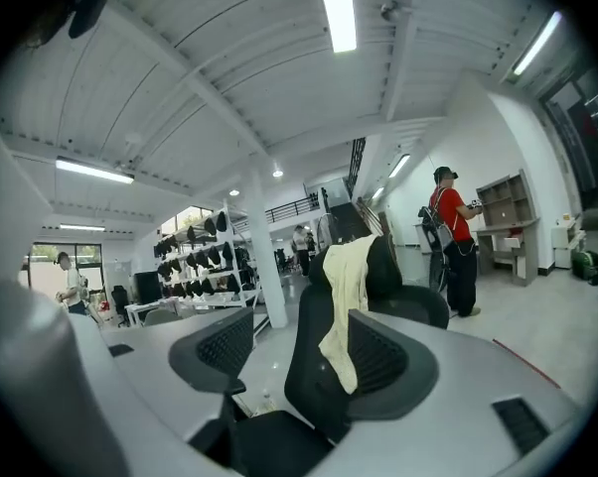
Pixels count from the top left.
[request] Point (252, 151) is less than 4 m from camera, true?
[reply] Yes
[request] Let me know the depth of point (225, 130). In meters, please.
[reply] The camera is 1.64 m from point (225, 130).
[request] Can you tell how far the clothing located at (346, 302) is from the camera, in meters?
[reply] I'd estimate 0.36 m.
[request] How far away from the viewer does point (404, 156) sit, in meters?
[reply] Point (404, 156) sits about 2.50 m away.
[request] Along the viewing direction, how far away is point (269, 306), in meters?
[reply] The depth is 2.10 m.
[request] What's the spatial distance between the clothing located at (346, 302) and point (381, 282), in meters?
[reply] Approximately 0.10 m.
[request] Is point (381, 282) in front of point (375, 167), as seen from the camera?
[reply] Yes
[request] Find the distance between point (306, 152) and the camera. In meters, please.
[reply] 2.20 m from the camera.
